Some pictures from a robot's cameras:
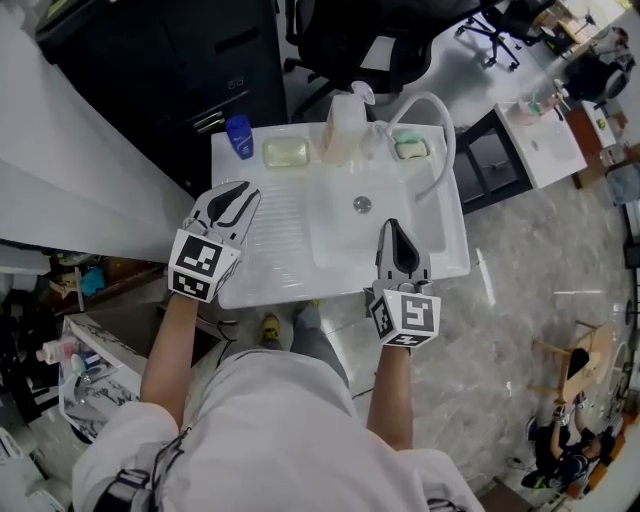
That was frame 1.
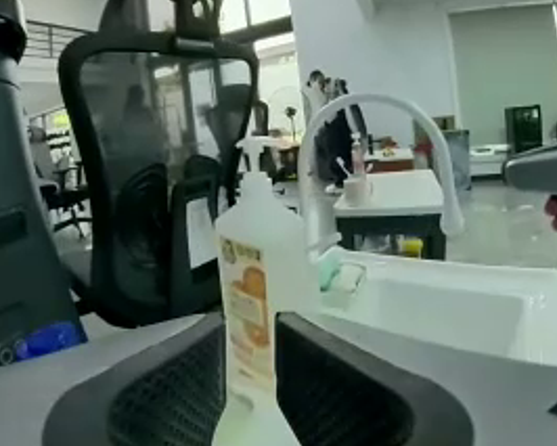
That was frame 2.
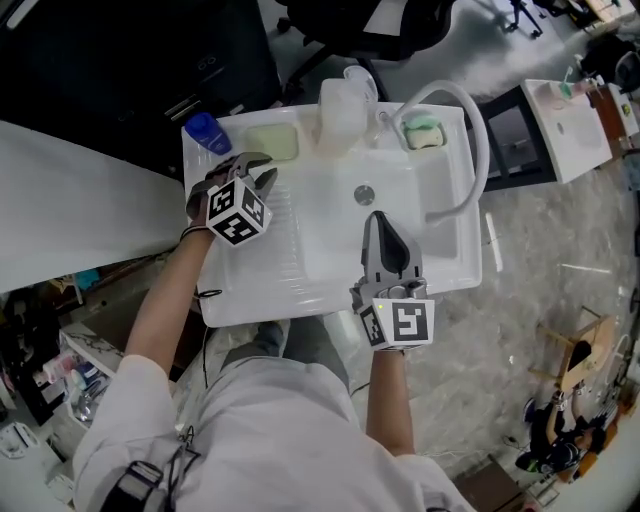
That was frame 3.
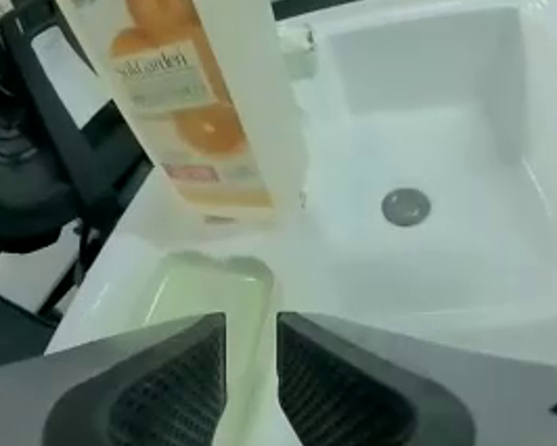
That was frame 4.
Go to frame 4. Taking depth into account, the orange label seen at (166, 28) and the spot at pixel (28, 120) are 45.5 cm apart.
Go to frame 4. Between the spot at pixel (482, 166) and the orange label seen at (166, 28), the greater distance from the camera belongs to the spot at pixel (482, 166).
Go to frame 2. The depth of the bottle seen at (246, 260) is 35.2 cm.
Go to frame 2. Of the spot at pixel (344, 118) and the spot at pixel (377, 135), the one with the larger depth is the spot at pixel (377, 135).
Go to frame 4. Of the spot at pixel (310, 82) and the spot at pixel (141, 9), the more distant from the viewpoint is the spot at pixel (310, 82).
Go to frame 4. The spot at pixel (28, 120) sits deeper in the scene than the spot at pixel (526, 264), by 10.6 cm.
